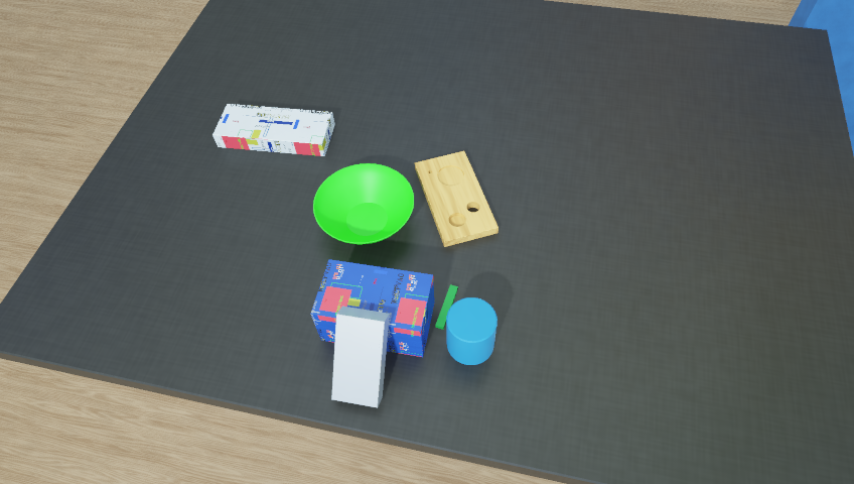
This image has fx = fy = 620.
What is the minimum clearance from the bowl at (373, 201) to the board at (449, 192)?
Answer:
1.3 inches.
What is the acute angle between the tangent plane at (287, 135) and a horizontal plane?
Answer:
2°.
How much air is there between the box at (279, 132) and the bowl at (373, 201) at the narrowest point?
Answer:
2.9 inches.
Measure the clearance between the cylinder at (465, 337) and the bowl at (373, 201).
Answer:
5.4 inches.
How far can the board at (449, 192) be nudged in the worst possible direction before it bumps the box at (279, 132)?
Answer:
5.5 inches.
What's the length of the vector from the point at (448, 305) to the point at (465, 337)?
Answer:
3.8 inches.
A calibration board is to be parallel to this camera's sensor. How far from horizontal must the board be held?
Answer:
34°.
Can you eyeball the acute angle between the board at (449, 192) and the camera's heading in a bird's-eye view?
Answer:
14°.
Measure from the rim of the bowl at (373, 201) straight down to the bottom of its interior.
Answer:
1.5 inches.
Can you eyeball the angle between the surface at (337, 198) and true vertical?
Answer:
48°.
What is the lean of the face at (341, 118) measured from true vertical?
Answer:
90°.
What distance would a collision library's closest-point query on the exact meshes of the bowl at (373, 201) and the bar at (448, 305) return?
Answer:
3.9 inches.
